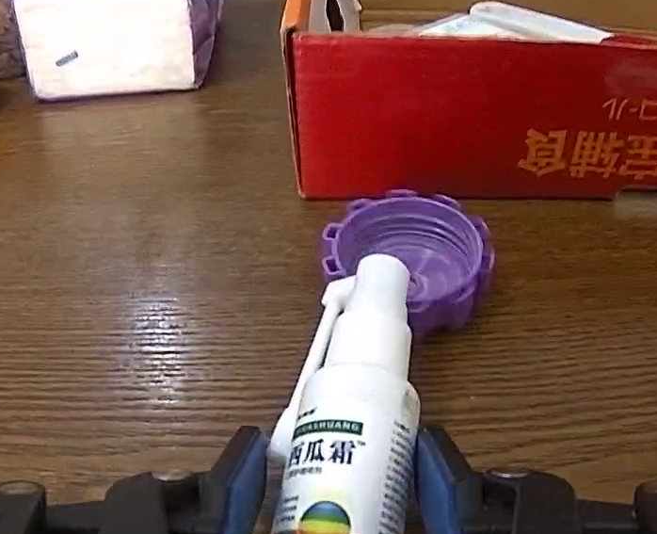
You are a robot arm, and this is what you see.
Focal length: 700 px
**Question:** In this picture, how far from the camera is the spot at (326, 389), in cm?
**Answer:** 14.5 centimeters, roughly.

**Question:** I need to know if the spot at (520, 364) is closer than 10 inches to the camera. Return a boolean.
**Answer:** true

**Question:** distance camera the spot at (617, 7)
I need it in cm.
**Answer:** Roughly 42.4 centimeters.

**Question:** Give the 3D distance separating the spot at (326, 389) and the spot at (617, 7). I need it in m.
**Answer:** About 0.395 meters apart.

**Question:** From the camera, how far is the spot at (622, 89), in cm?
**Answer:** Around 23.6 centimeters.

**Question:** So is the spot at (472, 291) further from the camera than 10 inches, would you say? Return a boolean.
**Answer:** false

